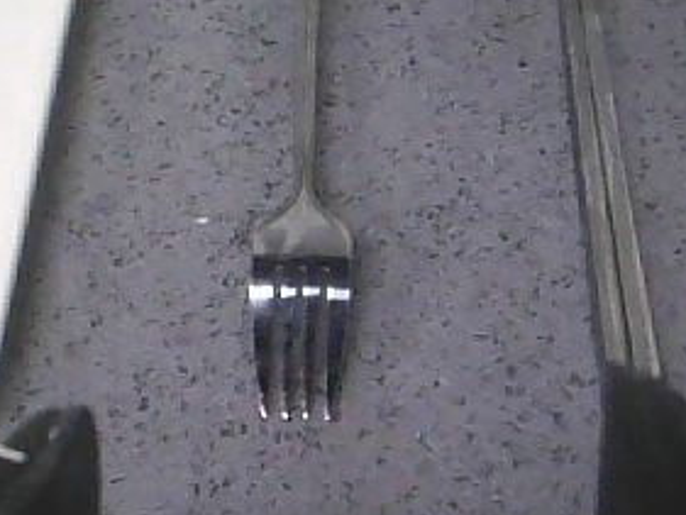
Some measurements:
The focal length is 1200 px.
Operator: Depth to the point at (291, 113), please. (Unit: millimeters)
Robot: 317 millimeters
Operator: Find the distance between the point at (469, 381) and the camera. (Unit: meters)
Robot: 0.29 meters
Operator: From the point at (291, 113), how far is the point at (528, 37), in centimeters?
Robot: 7 centimeters
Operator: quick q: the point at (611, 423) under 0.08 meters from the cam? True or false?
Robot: False
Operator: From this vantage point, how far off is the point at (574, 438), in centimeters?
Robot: 28 centimeters
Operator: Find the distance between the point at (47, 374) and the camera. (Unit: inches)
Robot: 11 inches
